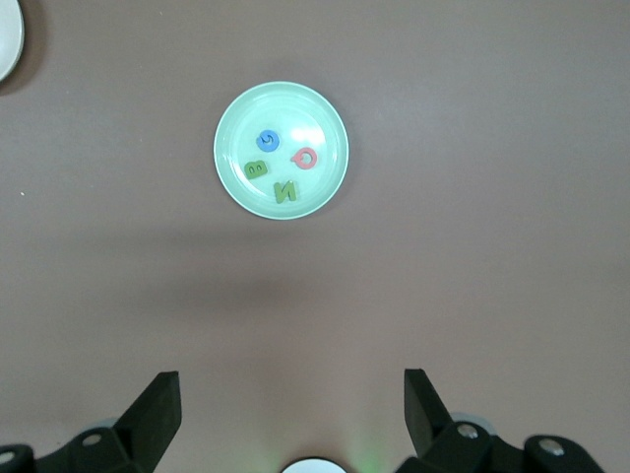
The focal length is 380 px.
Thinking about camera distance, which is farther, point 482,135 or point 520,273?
point 520,273

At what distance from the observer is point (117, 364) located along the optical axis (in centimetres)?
64.9

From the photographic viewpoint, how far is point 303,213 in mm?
575

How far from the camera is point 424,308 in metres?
0.62

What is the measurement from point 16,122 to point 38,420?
0.51 m

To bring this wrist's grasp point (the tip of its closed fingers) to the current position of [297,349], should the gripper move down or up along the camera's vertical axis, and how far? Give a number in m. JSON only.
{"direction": "down", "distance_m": 0.127}

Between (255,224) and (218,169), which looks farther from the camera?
(255,224)

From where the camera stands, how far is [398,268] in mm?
613

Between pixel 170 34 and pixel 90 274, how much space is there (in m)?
0.40

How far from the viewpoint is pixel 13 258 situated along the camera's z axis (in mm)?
616

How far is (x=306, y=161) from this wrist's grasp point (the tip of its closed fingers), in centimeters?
45.1

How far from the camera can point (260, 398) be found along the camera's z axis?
2.157 ft

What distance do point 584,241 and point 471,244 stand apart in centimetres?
18.1

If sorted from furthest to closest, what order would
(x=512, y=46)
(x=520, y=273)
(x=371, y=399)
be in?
(x=371, y=399) → (x=520, y=273) → (x=512, y=46)

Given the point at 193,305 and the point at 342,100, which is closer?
the point at 342,100

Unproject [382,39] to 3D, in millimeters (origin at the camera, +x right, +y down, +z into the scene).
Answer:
(95, -288, 550)

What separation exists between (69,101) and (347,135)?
0.42m

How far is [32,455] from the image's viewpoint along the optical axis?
10.3 centimetres

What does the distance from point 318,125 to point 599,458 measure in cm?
76.0

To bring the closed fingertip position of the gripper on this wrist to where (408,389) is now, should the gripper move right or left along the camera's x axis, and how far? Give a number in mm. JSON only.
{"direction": "right", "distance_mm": 45}

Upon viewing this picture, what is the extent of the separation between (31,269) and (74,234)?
0.10m

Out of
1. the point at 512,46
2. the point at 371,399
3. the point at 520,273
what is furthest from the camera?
the point at 371,399

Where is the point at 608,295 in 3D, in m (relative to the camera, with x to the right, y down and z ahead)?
(0.478, 0.093, 0.618)

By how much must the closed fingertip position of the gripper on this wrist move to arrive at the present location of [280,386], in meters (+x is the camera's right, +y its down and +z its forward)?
(-0.053, 0.196, 0.489)

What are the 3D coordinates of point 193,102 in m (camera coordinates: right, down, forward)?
(-0.186, -0.203, 0.569)

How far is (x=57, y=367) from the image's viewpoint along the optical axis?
65.1 cm

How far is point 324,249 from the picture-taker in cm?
60.9
